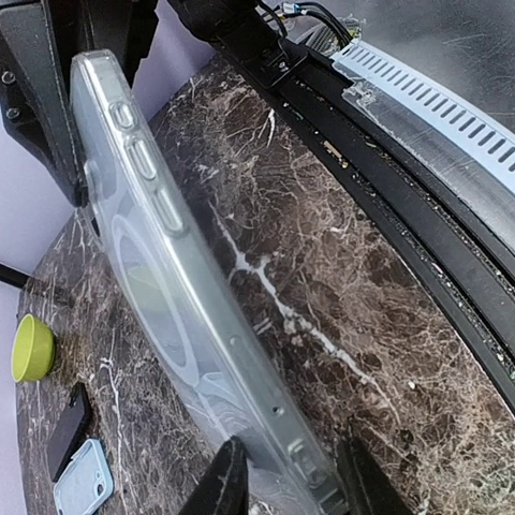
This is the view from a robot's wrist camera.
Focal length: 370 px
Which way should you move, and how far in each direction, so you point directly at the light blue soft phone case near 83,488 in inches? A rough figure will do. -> Left 10 inches, down 12 inches.
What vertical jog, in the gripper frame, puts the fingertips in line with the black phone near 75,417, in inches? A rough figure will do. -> Down 10 inches.
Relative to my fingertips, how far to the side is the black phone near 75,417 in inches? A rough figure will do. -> Left 10 inches.
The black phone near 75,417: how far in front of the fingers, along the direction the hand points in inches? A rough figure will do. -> 8 inches.
